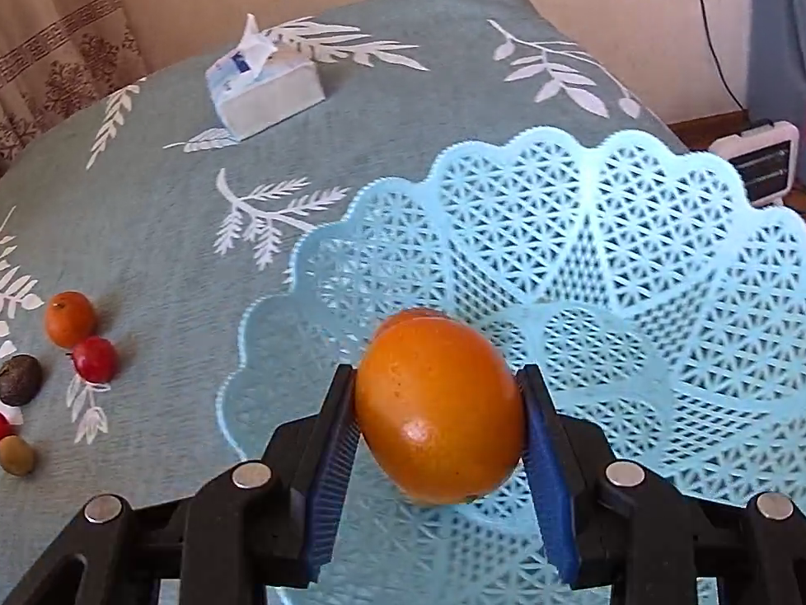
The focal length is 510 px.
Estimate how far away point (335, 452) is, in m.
0.092
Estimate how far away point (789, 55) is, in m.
1.093
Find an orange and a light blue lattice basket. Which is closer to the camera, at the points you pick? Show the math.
Orange: at (441, 418), depth ≈ 9.9 cm
Light blue lattice basket: at (675, 313), depth ≈ 19.1 cm
Compare the depths: 9.9 < 19.1
Answer: orange
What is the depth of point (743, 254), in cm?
16.9
